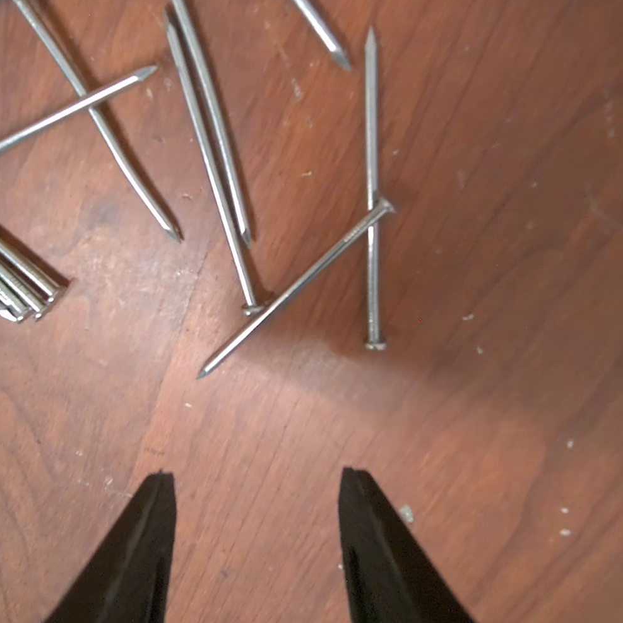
**If the hand keeps moving straight where it points, how far until the fingertips are level with the nail near x=384, y=207?**
I'd say 3.4cm.

**Check: the nail near x=384, y=207 lies to the left of the end effector? Reply YES or NO.**
NO.

